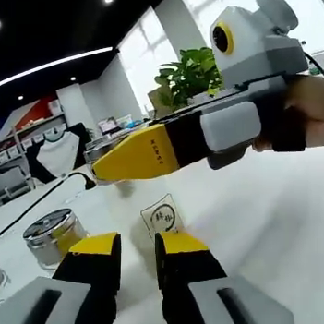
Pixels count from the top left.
[INFO] the spot at (251, 234) depth value: 16 centimetres
[INFO] line length the small marked card at (162, 216) to the spot at (0, 199): 483 centimetres
[INFO] the small marked card at (162, 216) observed depth: 14 centimetres
[INFO] farthest of the spot at (118, 126) and the spot at (9, 203): the spot at (118, 126)
[INFO] camera distance difference the spot at (112, 79) vs the spot at (82, 169): 379 centimetres
